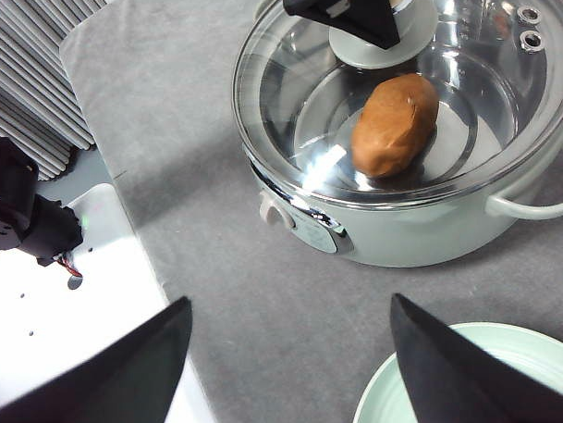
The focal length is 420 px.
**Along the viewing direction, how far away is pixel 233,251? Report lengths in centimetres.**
About 43.0 centimetres

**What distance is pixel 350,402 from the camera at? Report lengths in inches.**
About 13.4 inches

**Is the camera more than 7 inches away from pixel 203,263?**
Yes

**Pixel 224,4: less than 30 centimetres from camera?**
No

